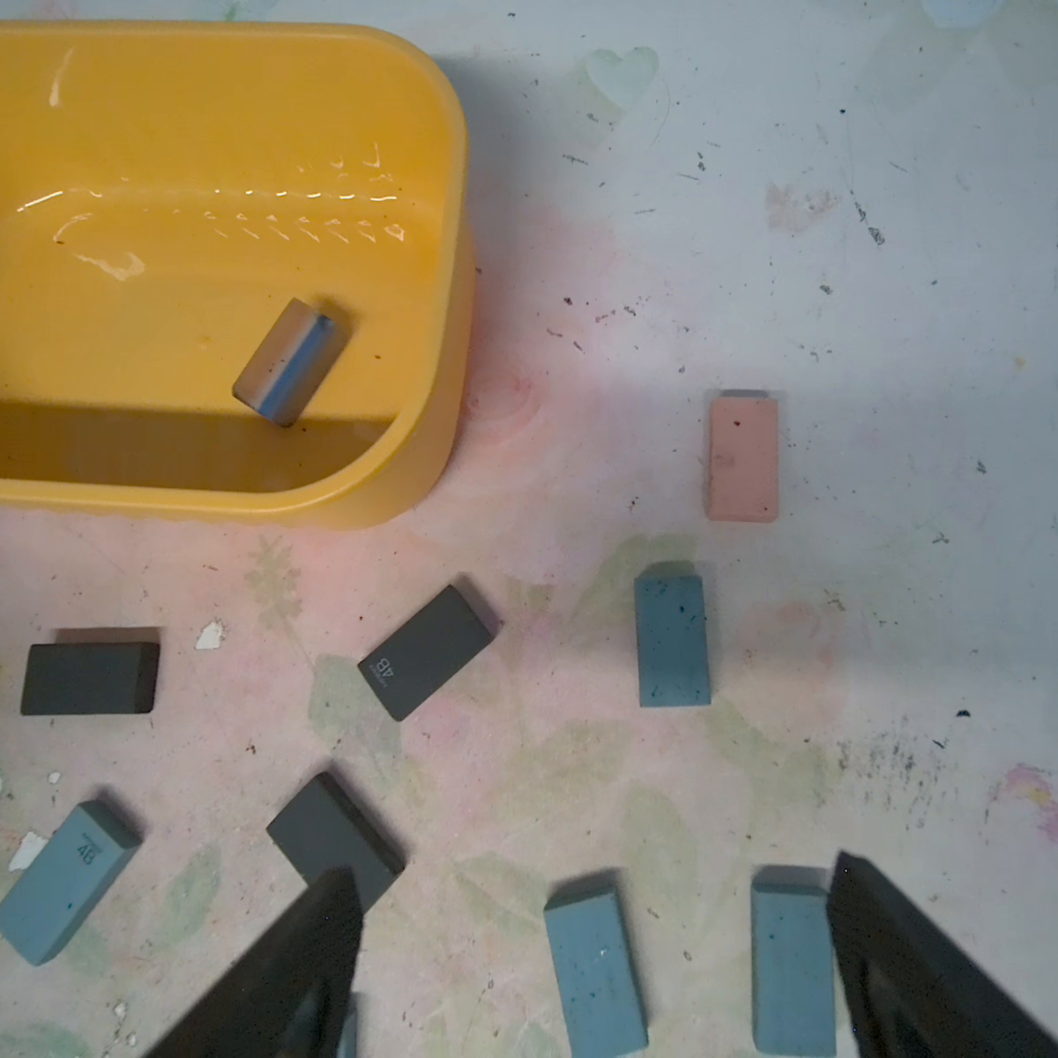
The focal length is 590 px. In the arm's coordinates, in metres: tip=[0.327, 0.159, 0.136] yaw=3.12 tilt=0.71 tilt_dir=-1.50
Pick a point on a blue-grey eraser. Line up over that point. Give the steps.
Blue-grey eraser: pixel (81, 861)
Spot straight below the gripper: (605, 784)
Error right in the image ≈ -0.185 m
Error up in the image ≈ -0.027 m
Image right, in the arm's axes = (cos(yaw), sin(yaw)) = (cos(3.12), sin(3.12)) = (-1.000, 0.022)
Image up, in the arm's axes = (-sin(yaw), cos(yaw)) = (-0.022, -1.000)
Move = error right × image right + error up × image up = -0.185 × (-1.000, 0.022) + (-0.027) × (-0.022, -1.000) = (0.186, 0.023) m
Goal = tip + move = (0.327, 0.159) + (0.186, 0.023) = (0.513, 0.182) m
Length of the move = √(0.186² + 0.023²) = 0.187 m
Already lined up (within 0.02 m)? 0.187 ≥ 0.02, so no
